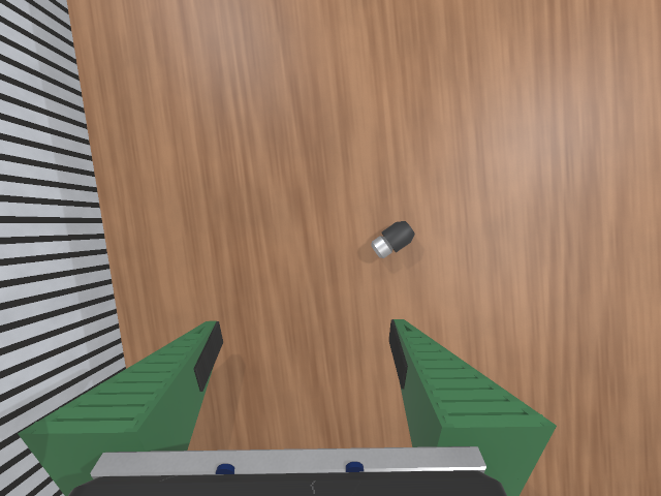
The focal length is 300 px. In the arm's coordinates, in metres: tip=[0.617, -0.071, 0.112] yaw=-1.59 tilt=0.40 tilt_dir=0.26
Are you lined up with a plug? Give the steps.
Plug: pixel (392, 239)
Going straight down, the gripper lands at: (333, 278)
Error right in the image ≈ 0.051 m
Error up in the image ≈ 0.037 m
Image right, in the arm's axes = (cos(yaw), sin(yaw)) = (cos(-1.59), sin(-1.59)) = (-0.019, -1.000)
Image up, in the arm's axes = (-sin(yaw), cos(yaw)) = (1.000, -0.019)
Move = error right × image right + error up × image up = 0.051 × (-0.019, -1.000) + 0.037 × (1.000, -0.019) = (0.036, -0.052) m
New position = tip + move = (0.617, -0.071) + (0.036, -0.052) = (0.653, -0.123) m
Length of the move = √(0.036² + (-0.052)²) = 0.063 m
Lined up (within 0.02 m)? 0.063 ≥ 0.02, so no
